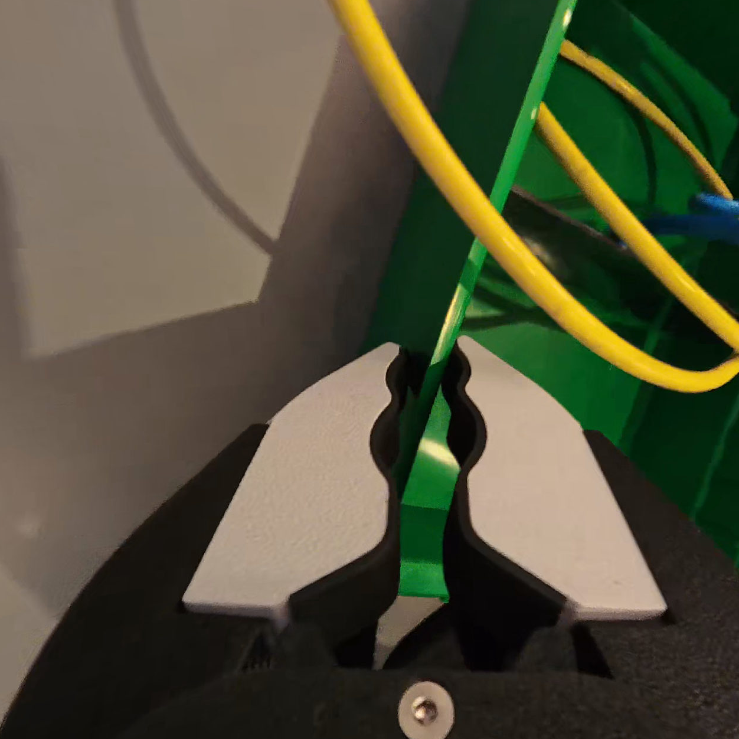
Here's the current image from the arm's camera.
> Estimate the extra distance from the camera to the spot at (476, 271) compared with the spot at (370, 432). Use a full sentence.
Taking the spot at (370, 432) as the reference, the spot at (476, 271) is farther away by 23 mm.
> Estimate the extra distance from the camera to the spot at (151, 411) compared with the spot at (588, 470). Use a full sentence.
Taking the spot at (588, 470) as the reference, the spot at (151, 411) is farther away by 116 mm.
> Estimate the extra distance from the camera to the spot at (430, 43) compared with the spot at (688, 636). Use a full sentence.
Taking the spot at (688, 636) as the reference, the spot at (430, 43) is farther away by 143 mm.
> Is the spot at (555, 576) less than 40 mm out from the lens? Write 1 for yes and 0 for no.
0
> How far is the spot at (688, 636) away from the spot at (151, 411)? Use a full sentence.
The direct distance between the spot at (688, 636) and the spot at (151, 411) works out to 188 mm.
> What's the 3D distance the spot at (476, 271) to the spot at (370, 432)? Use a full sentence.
The spot at (370, 432) lies at a distance from the spot at (476, 271) of about 51 mm.
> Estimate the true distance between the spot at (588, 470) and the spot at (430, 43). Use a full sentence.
In the real scene, the spot at (588, 470) and the spot at (430, 43) are separated by 193 mm, point to point.
